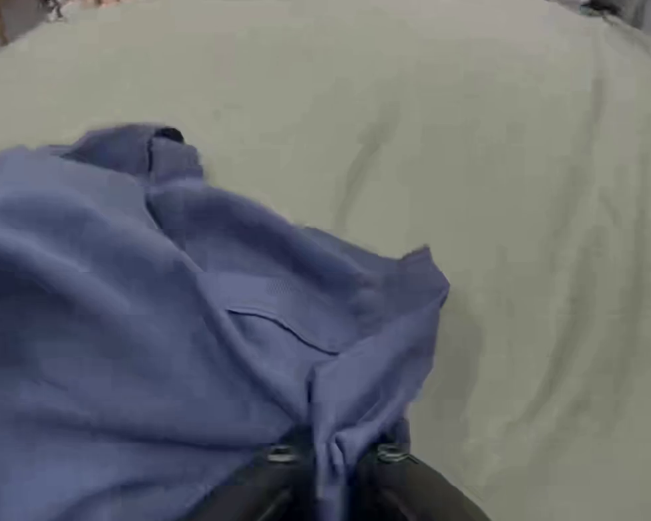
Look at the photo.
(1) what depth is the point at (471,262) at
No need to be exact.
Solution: The point at (471,262) sits about 15 centimetres away.
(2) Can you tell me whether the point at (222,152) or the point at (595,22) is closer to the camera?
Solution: I'd say the point at (222,152).
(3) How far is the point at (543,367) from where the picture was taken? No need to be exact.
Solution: Roughly 12 centimetres from the viewpoint.
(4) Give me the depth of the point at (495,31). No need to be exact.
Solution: Estimated at 37 centimetres.
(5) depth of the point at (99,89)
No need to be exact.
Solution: 32 centimetres or so.
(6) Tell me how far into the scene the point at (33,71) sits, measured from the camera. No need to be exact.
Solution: Around 45 centimetres.
